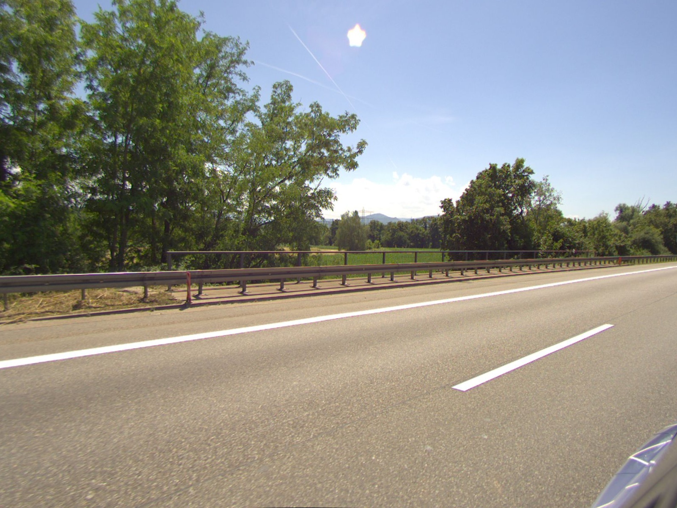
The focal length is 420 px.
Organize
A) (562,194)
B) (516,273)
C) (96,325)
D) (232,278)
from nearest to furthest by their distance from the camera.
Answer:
(96,325) < (232,278) < (516,273) < (562,194)

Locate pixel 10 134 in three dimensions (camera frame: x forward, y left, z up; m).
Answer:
(12.40, 10.28, 3.61)

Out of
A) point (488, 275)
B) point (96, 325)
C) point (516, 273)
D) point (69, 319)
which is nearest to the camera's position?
point (96, 325)

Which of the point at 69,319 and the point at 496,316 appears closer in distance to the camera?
the point at 69,319

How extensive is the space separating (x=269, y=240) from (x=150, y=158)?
6886 mm

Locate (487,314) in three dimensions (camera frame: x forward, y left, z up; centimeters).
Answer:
(941, -321, -126)

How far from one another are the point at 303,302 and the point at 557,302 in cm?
661

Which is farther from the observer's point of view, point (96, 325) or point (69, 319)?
point (69, 319)

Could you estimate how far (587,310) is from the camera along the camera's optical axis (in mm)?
10384

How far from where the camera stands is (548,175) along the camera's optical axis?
48013mm

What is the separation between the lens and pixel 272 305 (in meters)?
9.80

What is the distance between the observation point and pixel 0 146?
41.5 feet

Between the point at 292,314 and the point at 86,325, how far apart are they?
378 centimetres

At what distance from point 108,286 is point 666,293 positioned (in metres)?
16.5

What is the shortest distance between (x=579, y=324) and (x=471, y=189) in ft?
111

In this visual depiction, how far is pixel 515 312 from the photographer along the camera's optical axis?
9866 mm

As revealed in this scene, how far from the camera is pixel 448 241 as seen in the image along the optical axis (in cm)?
4214

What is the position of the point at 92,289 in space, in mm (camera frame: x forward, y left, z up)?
(9071, 5538, -776)

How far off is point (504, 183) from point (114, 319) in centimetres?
4363

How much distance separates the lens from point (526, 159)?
46.4 m

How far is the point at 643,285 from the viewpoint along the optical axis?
17.1 meters

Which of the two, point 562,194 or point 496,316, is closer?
point 496,316

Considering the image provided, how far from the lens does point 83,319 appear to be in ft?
24.8
